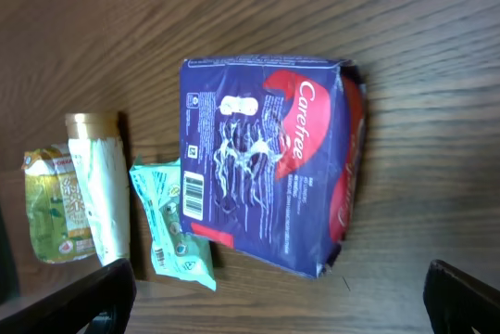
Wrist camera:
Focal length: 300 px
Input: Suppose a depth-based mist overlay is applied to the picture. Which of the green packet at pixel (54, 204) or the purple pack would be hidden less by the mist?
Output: the purple pack
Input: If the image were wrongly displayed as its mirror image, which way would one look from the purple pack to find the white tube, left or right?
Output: right
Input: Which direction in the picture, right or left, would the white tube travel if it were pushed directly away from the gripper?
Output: left
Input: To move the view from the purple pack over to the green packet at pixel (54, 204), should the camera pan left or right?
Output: left
